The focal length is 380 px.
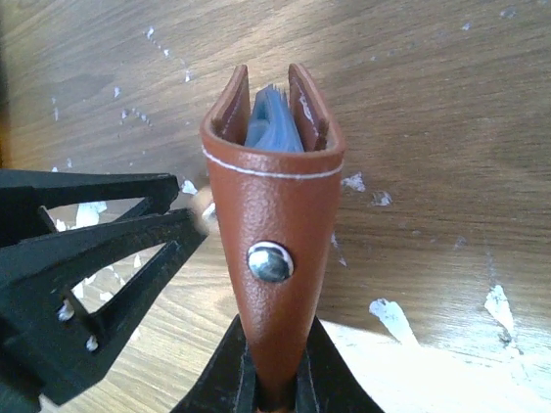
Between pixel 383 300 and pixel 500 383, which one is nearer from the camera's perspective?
pixel 500 383

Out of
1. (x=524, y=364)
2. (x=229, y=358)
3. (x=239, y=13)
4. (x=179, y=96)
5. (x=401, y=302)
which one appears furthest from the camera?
(x=179, y=96)

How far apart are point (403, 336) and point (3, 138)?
0.383 meters

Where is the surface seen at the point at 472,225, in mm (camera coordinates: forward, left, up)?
(116, -60, -6)

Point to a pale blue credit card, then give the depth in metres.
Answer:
(273,126), 0.080 metres

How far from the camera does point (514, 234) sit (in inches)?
4.32

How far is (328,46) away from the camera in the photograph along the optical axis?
13.8 cm

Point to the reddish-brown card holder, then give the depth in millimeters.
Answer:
(272, 209), 49 millimeters

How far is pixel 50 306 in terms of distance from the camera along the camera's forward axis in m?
0.125

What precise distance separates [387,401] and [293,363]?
0.307 feet

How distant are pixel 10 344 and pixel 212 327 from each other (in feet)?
0.305

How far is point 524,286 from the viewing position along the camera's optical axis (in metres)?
0.110

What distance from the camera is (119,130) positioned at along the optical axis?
228mm

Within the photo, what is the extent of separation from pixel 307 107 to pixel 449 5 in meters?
0.070

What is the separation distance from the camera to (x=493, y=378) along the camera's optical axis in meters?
0.117

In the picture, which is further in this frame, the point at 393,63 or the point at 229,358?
the point at 393,63

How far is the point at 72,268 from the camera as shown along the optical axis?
0.127 meters

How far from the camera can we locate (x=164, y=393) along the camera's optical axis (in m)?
0.232

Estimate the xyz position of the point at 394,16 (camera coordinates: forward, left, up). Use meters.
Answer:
(0.122, -0.039, 0.062)
